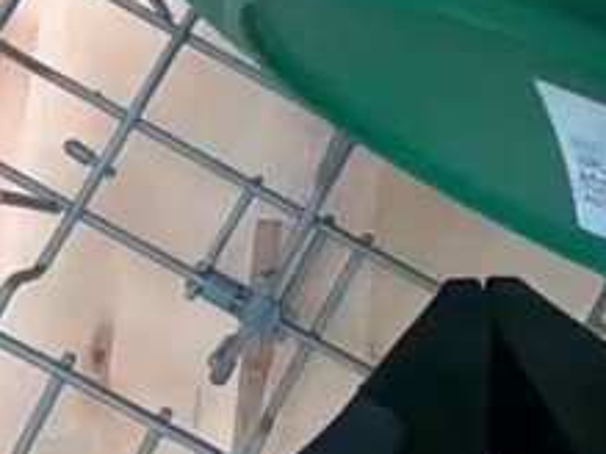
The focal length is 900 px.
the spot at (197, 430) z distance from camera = 0.326 m
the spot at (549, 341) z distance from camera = 0.085 m
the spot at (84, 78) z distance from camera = 0.340 m
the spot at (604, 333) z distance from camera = 0.312 m
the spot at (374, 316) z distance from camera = 0.324 m
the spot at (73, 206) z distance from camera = 0.334 m
